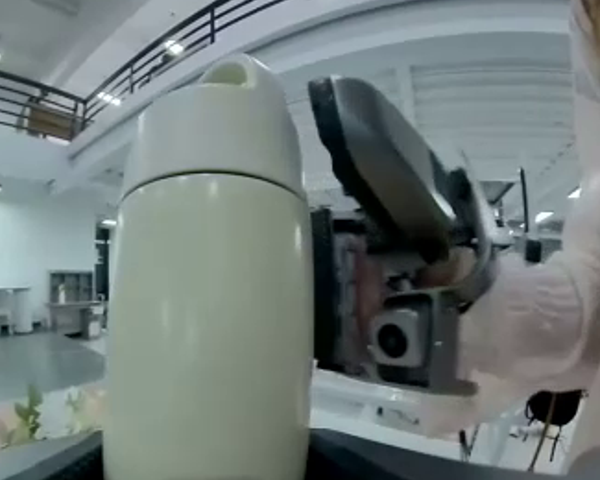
In this picture, how far from the camera is the spot at pixel [205, 416]?
a. 0.06m b. 0.09m
b. 0.09m

Give me the range from the camera to the spot at pixel [316, 67].
a. 1.79m b. 3.16m c. 5.59m
a. 1.79m

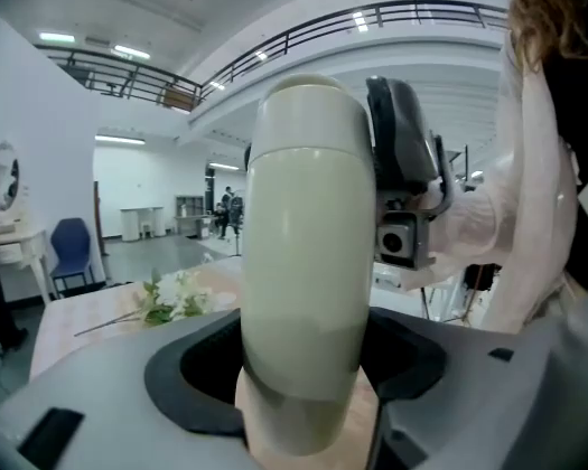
In this picture, how far from the camera is the spot at pixel [194, 204]?
a. 7.91m b. 4.57m
b. 4.57m

Give me the range from the camera to the spot at pixel [175, 209].
a. 4.11m b. 1.93m
a. 4.11m

